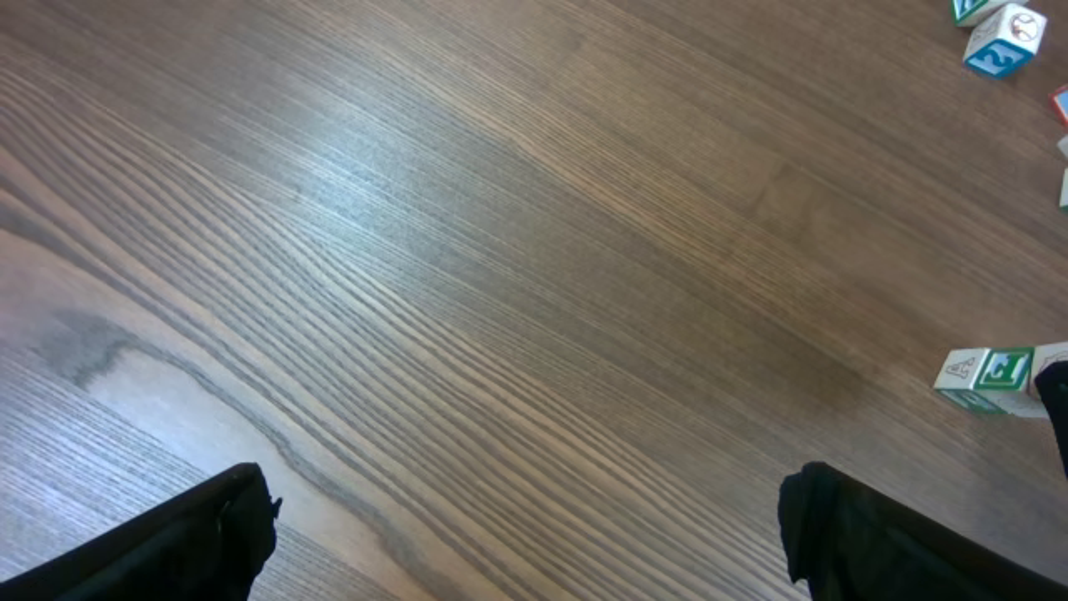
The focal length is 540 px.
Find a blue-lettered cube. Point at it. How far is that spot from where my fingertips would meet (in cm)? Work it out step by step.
Where the fingertips would meet: at (531, 493), depth ≈ 9.5 cm
Blue-lettered cube: at (1007, 35), depth ≈ 37.1 cm
Ahead = object depth − fingertip depth = 37.1 − 9.5 = 27.6 cm
Right of the fingertips ≈ 32.6 cm
Down from the fingertips ≈ -21.7 cm
Distance = √(ahead² + right² + down²) = √(27.6² + 32.6² + (-21.7)²) = 47.9 cm
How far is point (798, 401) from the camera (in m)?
0.347
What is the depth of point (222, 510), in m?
0.082
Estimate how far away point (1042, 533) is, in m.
0.344
